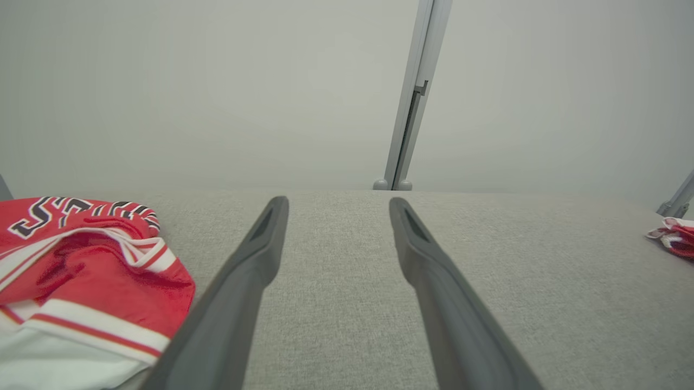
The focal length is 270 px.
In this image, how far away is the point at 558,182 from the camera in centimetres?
80.0

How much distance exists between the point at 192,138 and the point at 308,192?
39.3 centimetres

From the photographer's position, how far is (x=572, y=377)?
0.598 feet

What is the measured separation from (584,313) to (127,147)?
844 millimetres

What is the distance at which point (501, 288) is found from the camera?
0.249m

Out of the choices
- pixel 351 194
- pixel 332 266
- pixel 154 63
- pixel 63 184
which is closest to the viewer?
pixel 332 266

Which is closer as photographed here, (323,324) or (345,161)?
(323,324)

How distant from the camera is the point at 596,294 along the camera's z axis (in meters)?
0.253

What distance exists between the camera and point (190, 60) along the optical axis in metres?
0.535

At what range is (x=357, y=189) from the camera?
0.728 metres

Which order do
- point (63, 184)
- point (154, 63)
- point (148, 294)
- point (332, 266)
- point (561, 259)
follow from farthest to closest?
point (63, 184) → point (154, 63) → point (561, 259) → point (332, 266) → point (148, 294)

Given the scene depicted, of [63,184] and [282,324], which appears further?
[63,184]

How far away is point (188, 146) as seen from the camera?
2.038ft

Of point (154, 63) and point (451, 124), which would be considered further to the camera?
point (451, 124)

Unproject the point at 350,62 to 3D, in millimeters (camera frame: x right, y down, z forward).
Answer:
(9, -278, 574)

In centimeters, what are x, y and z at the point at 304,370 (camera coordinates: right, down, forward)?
(-2.7, 11.8, 17.2)

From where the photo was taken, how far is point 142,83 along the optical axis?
1.783 feet

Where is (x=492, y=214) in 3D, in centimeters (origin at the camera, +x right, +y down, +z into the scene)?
(20.8, 3.6, 37.7)

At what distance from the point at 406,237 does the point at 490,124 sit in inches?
28.43

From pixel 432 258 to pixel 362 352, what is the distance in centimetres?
14.7

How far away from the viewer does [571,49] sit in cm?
60.7

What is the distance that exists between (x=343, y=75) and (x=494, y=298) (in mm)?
514

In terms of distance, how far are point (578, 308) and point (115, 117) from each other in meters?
0.844
